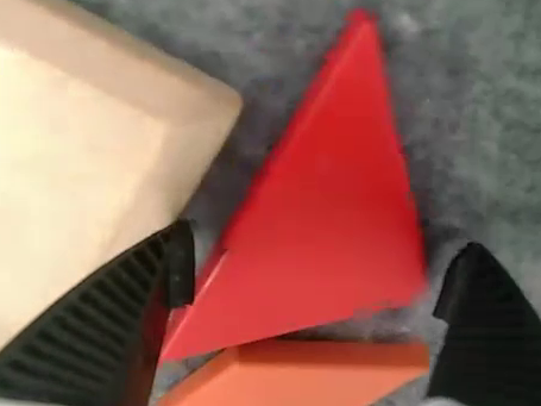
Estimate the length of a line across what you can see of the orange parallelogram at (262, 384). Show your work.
True size ≈ 5.9 cm
Opposite edges: (178, 382), (397, 388)
Size in the image = √((397 − 178)² + (388 − 382)²) = 219 px
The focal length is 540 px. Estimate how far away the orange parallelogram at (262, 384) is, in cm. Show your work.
Depth = focal length × true size / size in the image = 540 × 5.9 / 219 = 14.5 cm
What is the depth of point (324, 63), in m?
0.107
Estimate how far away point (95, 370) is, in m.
0.083
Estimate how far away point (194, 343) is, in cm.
13.3
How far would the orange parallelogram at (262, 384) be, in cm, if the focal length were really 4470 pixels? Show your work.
Depth = focal length × true size / size in the image = 4470 × 5.9 / 219 = 120.4 cm
